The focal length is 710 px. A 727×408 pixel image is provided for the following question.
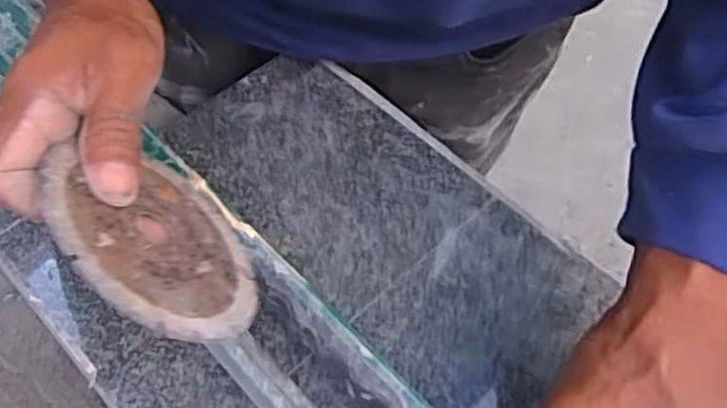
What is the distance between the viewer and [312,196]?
435mm

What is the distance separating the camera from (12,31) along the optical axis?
1.412 feet

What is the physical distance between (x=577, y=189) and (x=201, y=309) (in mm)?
1290

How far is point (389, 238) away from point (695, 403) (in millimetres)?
167

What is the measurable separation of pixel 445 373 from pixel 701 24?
19.9 cm

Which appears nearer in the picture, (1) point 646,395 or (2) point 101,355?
(1) point 646,395

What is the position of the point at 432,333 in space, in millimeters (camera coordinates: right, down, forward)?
(32, 69, 404)

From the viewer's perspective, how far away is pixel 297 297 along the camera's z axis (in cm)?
37.3

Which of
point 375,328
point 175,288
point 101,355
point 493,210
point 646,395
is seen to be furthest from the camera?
point 493,210

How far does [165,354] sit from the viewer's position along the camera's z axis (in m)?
0.366

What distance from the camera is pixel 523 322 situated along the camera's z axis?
1.370ft

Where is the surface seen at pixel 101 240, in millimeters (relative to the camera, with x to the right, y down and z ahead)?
(-99, 14, 255)

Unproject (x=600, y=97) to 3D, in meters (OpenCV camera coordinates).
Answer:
(0.434, -0.209, 1.515)

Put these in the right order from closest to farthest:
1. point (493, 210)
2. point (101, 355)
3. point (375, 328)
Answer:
1. point (101, 355)
2. point (375, 328)
3. point (493, 210)

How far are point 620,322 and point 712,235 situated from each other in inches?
1.93

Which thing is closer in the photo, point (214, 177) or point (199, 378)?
point (199, 378)

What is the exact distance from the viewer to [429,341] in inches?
15.78

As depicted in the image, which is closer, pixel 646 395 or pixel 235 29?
pixel 646 395

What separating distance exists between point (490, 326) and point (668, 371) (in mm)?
107

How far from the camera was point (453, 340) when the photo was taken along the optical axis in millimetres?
404

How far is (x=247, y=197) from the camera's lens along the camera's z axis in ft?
1.398

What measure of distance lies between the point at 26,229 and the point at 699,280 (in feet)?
1.080

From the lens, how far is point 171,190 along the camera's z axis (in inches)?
12.54
